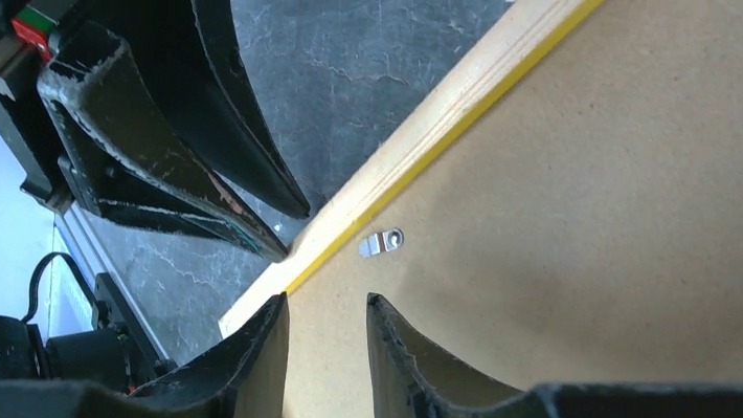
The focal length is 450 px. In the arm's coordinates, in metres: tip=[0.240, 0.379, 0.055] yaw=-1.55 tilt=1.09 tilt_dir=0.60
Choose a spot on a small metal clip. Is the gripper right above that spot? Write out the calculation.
Small metal clip: pixel (384, 241)
Spot straight below the gripper: (397, 293)
Error right in the picture ≈ -0.006 m
Error up in the picture ≈ 0.019 m
Picture right, in the arm's axes = (cos(yaw), sin(yaw)) = (cos(-1.55), sin(-1.55)) = (0.021, -1.000)
Picture up, in the arm's axes = (-sin(yaw), cos(yaw)) = (1.000, 0.021)
Move = error right * picture right + error up * picture up = -0.006 * (0.021, -1.000) + 0.019 * (1.000, 0.021) = (0.019, 0.006) m
Goal = tip + move = (0.240, 0.379) + (0.019, 0.006) = (0.259, 0.385) m
Distance to move = sqrt(0.019^2 + 0.006^2) = 0.01992 m
Lined up (within 0.02 m)? 0.01992 < 0.02, so yes
